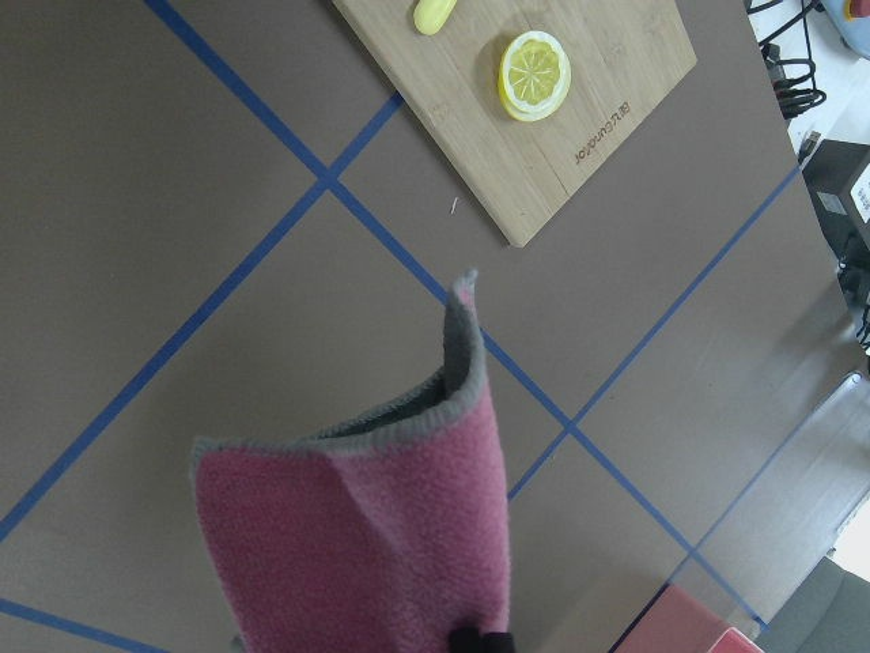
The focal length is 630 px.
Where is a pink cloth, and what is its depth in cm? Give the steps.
Position in the image: (358, 536)
Endpoints: (198, 504), (502, 455)
Size in the image = √((502 − 198)² + (504 − 455)²) = 308 px
Physical size ≈ 8.7 cm
Depth = focal length × physical size / size in the image = 630 × 8.7 / 308 = 17.8 cm
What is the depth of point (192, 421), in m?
0.48
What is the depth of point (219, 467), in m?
0.17
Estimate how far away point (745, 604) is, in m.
1.09
